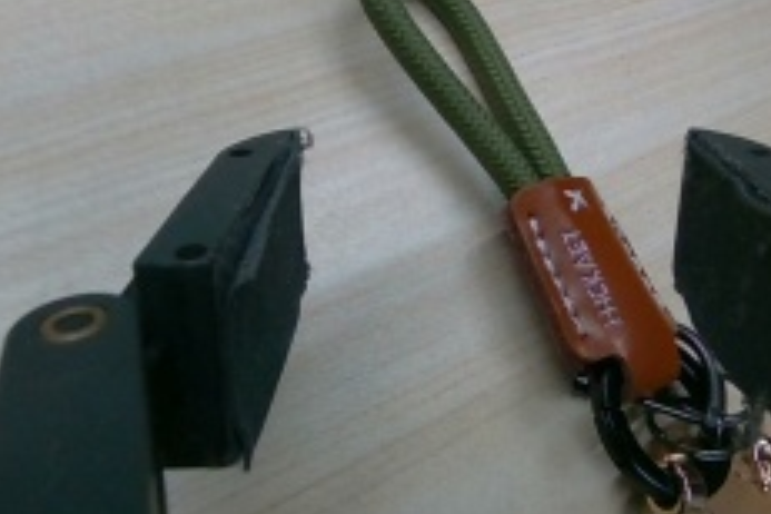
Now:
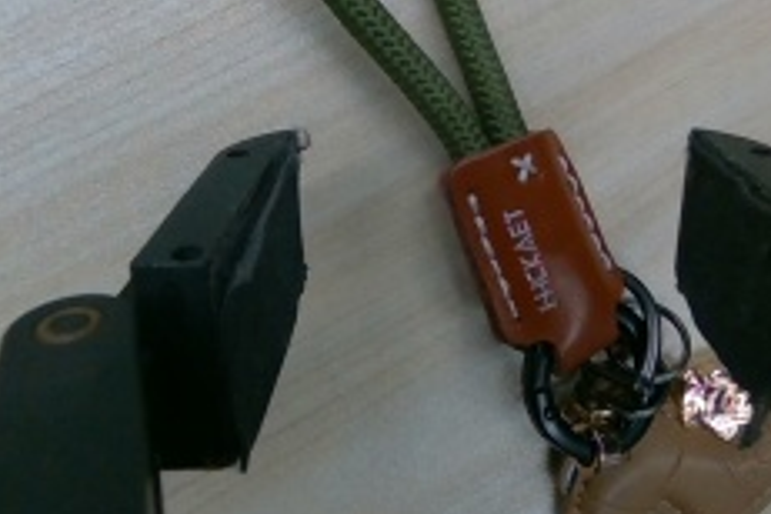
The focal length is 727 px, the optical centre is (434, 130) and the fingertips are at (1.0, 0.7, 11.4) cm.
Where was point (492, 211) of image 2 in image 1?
[551, 232]
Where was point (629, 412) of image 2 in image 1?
[704, 451]
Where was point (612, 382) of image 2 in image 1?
[681, 419]
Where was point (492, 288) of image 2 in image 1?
[555, 304]
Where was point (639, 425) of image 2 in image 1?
[718, 470]
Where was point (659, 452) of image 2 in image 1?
out of view
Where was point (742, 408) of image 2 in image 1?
out of view
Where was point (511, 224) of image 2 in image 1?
[569, 244]
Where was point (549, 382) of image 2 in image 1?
[619, 407]
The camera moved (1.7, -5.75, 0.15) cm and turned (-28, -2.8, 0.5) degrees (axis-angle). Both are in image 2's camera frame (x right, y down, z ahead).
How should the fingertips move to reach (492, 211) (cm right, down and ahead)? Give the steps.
Same point in image 1: (551, 232)
Lens distortion: small
Without the rotation = (551, 232) rotated by (28, 2.8, -0.5) degrees = (595, -137)
Disparity in y = -137 − 211 = -348 px
Pixels from centre = -137 − 130 = -267 px
Depth = (focal length × move down − pixels from centre × move ahead) / disparity = (727 × (-5.75) − (-267) × 0.15) / (-348) = (-4180.25 − (-40.05)) / (-348) = -4140.2 / (-348) = 11.9 cm
Right of the camera = (x − centre x) × depth / focal length = (492 − 434) × 11.9 / 727 = 0.9 cm
Down from the camera = (y − centre y) × depth / focal length = (211 − 130) × 11.9 / 727 = 1.3 cm
From the fingertips = (right, down, depth) − fingertips = (0.9, 1.3, 11.9) − (1.0, 0.7, 11.4) = (-0.1, 0.6, 0.5) cm
Between the fingers? yes
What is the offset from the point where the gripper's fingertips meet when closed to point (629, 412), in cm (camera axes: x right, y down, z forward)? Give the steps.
Same point in image 1: (704, 451)
Lens distortion: small
Without the rotation = (704, 451) rotated by (28, 2.8, -0.5) degrees = (722, 77)
Disparity in y = 77 − 412 = -335 px
Pixels from centre = 77 − 130 = -53 px
Depth = (focal length × move down − pixels from centre × move ahead) / disparity = (727 × (-5.75) − (-53) × 0.15) / (-335) = (-4180.25 − (-7.95)) / (-335) = -4172.3 / (-335) = 12.5 cm
Right of the camera = (x − centre x) × depth / focal length = (629 − 434) × 12.5 / 727 = 3.4 cm
Down from the camera = (y − centre y) × depth / focal length = (412 − 130) × 12.5 / 727 = 4.8 cm
From the fingertips = (right, down, depth) − fingertips = (3.4, 4.8, 12.5) − (1.0, 0.7, 11.4) = (2.4, 4.1, 1.1) cm
Between the fingers? no
